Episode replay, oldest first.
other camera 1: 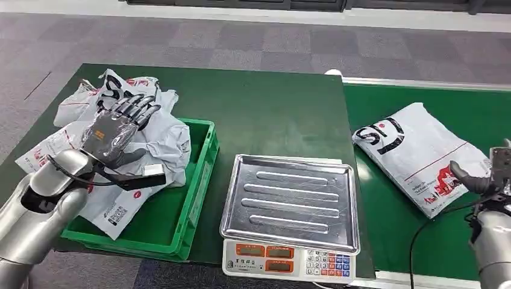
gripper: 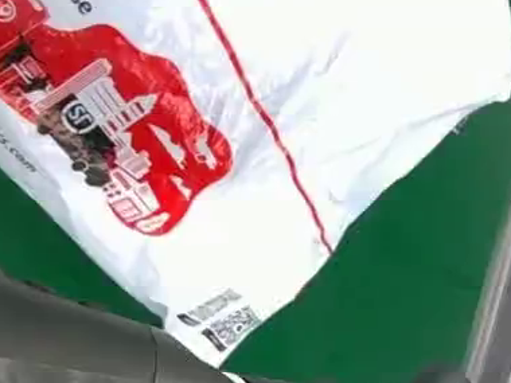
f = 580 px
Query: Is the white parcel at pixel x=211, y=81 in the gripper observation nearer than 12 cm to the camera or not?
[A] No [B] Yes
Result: [A] No
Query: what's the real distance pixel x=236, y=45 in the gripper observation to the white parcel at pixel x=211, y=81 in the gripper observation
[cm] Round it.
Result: 2 cm
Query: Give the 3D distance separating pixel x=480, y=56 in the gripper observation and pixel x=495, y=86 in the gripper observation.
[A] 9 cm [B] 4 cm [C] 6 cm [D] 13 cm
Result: [B] 4 cm
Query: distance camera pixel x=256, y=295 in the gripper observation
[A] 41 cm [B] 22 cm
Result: [A] 41 cm
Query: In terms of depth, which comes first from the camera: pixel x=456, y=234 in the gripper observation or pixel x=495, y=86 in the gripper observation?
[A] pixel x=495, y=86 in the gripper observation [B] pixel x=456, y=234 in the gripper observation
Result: [A] pixel x=495, y=86 in the gripper observation
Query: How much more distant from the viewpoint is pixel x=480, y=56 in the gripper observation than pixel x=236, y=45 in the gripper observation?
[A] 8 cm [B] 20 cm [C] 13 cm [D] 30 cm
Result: [C] 13 cm
